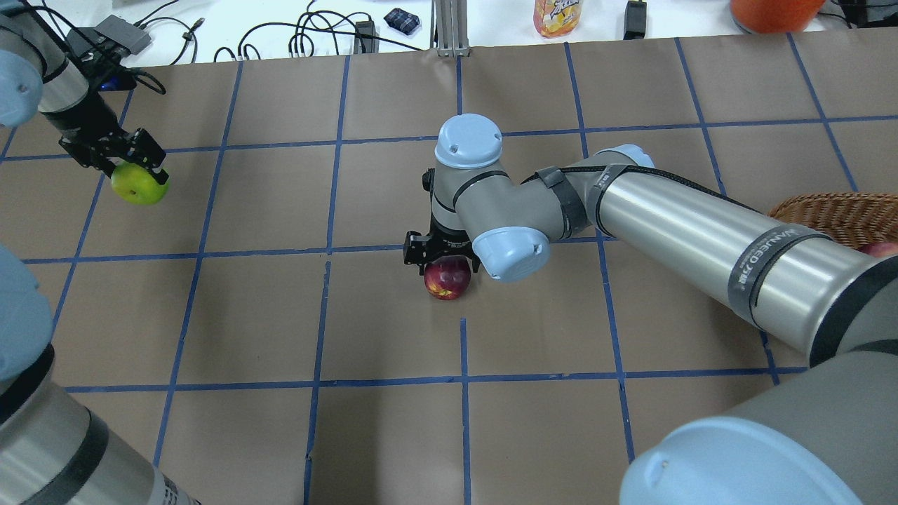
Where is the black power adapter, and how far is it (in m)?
(371, 45), 1.161 m
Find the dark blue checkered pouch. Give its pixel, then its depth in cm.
(406, 22), 120.9 cm
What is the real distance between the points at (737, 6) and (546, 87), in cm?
54.8
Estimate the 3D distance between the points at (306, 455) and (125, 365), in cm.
35.9
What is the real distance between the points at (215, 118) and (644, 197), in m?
0.924
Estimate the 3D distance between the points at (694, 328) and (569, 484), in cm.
32.2
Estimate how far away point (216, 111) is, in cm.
104.4
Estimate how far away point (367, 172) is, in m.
0.956
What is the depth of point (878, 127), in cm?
94.1
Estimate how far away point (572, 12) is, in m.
1.121
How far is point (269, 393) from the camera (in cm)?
79.3
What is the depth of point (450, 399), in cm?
77.3
